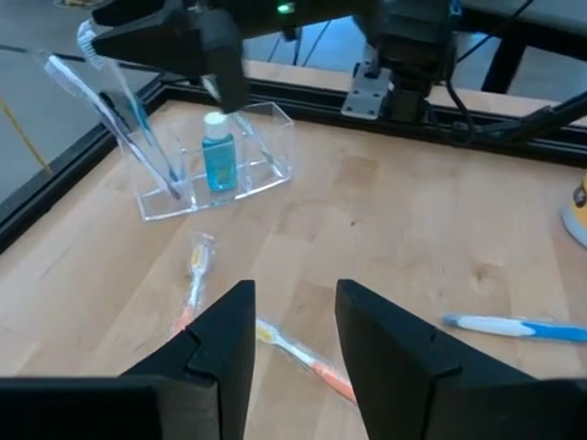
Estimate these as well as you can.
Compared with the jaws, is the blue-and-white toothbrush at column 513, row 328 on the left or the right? Right.
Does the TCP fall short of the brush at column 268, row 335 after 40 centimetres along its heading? No.
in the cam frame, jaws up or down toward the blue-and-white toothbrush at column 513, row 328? Down.
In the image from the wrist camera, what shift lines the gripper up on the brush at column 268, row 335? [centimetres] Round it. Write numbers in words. Zero centimetres left; fourteen centimetres down.
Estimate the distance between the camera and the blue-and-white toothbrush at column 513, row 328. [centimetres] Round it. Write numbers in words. Thirty-two centimetres.
